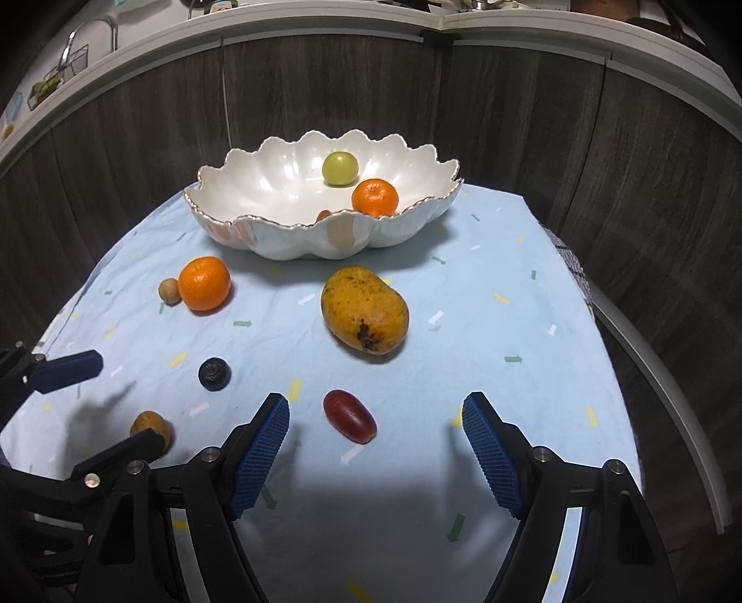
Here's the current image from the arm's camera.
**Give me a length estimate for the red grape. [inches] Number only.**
1.3

